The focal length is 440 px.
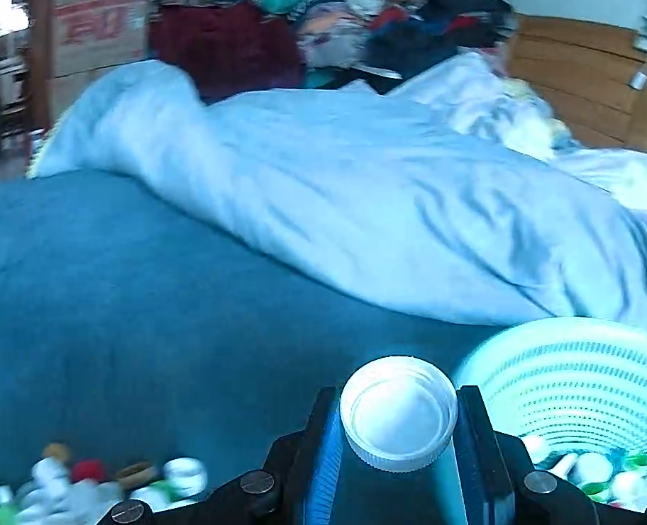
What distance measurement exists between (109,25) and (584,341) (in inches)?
68.47

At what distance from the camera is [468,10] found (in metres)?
1.466

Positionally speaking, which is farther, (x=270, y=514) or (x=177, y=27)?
(x=177, y=27)

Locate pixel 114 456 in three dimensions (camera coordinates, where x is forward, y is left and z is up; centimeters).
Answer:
(36.6, 21.5, -18.4)

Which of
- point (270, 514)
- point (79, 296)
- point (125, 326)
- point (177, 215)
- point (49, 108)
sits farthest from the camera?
point (49, 108)

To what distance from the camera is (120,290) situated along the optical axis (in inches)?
24.20

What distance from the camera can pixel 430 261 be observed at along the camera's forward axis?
63.9 centimetres

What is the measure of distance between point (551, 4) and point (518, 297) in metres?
1.396

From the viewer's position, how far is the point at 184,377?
0.473 m

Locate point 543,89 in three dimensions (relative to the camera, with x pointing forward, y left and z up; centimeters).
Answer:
(137.5, -78.4, 66.0)

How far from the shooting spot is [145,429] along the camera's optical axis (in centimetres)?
40.3

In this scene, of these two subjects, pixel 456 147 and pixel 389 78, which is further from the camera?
pixel 389 78

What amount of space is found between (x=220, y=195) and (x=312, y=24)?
1.263m

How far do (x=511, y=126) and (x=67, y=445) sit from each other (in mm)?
1146

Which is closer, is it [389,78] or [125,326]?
[125,326]

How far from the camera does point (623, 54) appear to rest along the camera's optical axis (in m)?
1.062

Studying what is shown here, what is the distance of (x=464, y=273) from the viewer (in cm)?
61.7

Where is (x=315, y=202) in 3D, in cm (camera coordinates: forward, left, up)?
(73.3, 1.5, 10.2)

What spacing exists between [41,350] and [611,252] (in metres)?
0.838

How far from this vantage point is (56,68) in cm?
130.0

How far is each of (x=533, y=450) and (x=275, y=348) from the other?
32.1 centimetres

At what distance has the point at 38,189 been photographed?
962mm

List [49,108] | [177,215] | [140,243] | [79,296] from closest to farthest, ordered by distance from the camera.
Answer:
1. [79,296]
2. [140,243]
3. [177,215]
4. [49,108]
